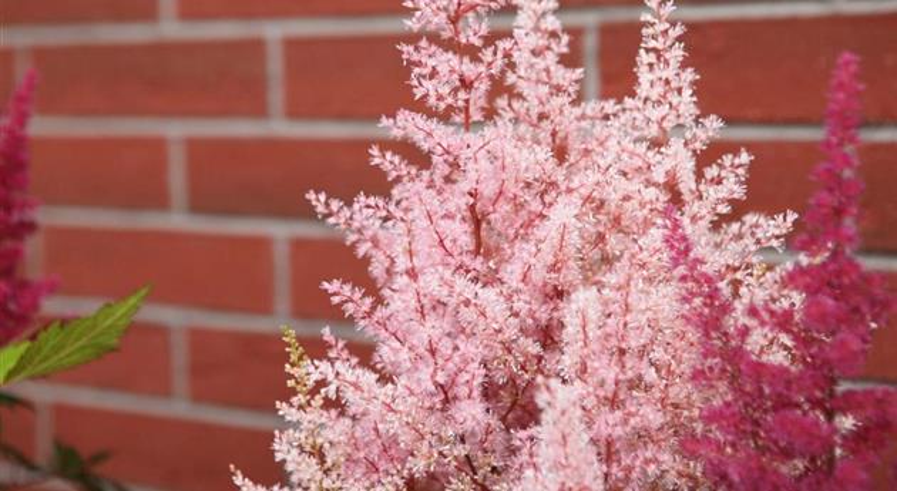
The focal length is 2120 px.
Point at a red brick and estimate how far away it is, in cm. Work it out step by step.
Location: (356, 77)
Edges: (288, 83), (581, 57)
Span in the image = sqrt((581 - 288)^2 + (83 - 57)^2) = 294 px
Physical span ≈ 22.5 cm
Distance from the camera = focal length * physical span / span in the image = 2120 * 22.5 / 294 = 162.2 cm
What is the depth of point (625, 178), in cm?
108.9
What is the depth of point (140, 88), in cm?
175.6
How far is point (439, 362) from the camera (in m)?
1.045
